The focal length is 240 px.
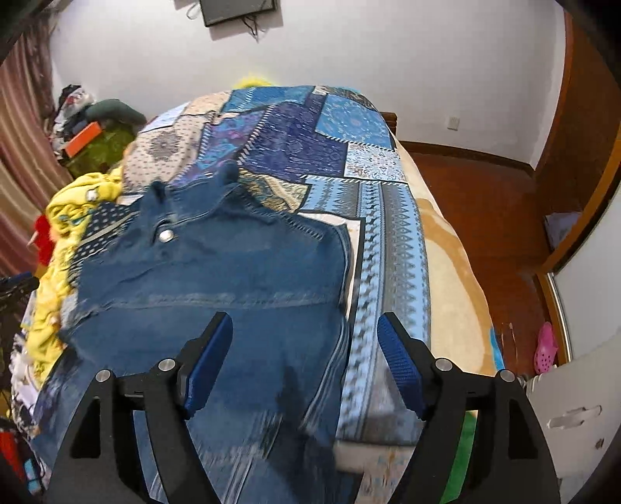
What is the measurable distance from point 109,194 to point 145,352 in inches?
20.47

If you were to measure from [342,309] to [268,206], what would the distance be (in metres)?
0.20

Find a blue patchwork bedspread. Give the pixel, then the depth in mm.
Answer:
(311, 136), 495 mm

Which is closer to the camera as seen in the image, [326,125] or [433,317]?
[433,317]

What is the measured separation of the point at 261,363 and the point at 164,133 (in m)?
0.65

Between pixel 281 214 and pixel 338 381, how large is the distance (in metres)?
0.21

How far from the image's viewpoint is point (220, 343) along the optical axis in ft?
0.31

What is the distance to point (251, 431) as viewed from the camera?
16.4 centimetres

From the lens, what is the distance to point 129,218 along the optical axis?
420 mm

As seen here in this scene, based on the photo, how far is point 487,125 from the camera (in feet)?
3.53

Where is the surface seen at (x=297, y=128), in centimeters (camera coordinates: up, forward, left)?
(28.9, 48.7, 1.3)

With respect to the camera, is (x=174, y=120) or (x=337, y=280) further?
(x=174, y=120)

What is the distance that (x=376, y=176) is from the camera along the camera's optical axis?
42.4cm

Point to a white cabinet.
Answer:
(574, 418)

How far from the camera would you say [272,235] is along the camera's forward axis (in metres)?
0.28

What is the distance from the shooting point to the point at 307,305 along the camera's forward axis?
226 mm

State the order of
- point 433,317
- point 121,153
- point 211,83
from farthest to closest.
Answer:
point 121,153 > point 211,83 > point 433,317

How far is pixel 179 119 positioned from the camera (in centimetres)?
54.3

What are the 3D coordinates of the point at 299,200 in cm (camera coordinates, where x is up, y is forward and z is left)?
(8.9, 37.5, 0.5)
